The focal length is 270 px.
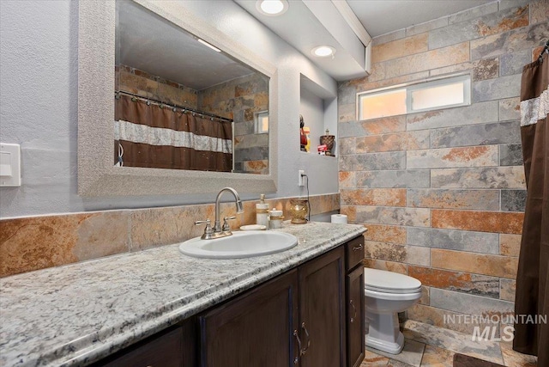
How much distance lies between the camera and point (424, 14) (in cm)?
219

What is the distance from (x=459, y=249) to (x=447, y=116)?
1058mm

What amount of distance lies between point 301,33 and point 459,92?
1.39 metres

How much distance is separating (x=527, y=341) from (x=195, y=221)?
2.24m

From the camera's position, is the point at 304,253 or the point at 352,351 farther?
the point at 352,351

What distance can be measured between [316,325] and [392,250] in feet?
4.90

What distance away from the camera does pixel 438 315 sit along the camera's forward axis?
2201 mm

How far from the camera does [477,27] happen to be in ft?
6.89

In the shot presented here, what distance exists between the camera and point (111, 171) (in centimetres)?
101

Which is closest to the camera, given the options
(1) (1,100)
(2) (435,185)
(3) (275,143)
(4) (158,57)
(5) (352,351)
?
(1) (1,100)

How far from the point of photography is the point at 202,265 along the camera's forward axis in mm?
911

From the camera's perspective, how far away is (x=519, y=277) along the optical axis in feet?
5.81

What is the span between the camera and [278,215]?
65.3 inches

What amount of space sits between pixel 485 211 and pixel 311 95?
5.58 ft

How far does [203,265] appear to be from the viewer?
2.99 ft

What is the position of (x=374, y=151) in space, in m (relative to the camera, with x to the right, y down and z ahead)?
(0.92, -0.29, 2.51)

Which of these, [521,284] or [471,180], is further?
[471,180]

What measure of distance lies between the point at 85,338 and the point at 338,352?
50.1 inches

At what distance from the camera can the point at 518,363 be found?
176 centimetres

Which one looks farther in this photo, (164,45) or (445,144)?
(445,144)

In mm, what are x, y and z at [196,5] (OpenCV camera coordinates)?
(-391, -886, 1359)

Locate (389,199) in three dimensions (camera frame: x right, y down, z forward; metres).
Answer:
(1.02, 0.15, 2.43)

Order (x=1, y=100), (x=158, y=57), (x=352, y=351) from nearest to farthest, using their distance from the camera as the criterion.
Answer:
(x=1, y=100) < (x=158, y=57) < (x=352, y=351)
